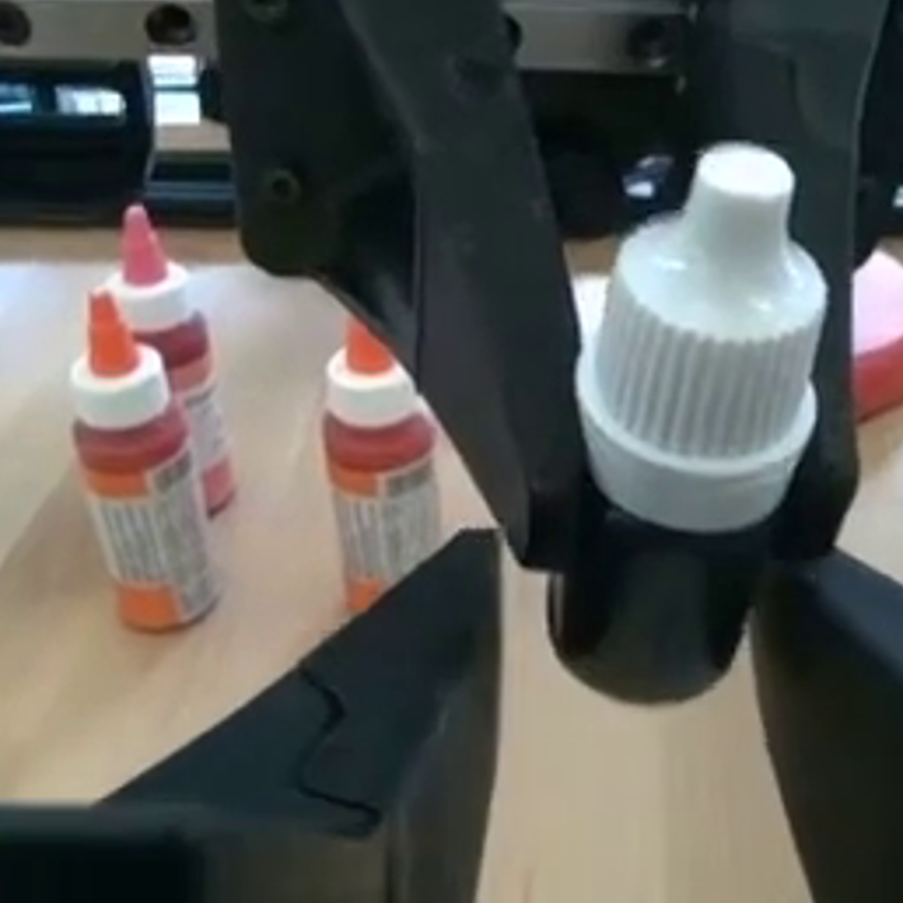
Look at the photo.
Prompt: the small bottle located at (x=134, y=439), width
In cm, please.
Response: I'd say 3.2 centimetres.

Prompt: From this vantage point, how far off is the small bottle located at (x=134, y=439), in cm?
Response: It's 34.2 centimetres away.

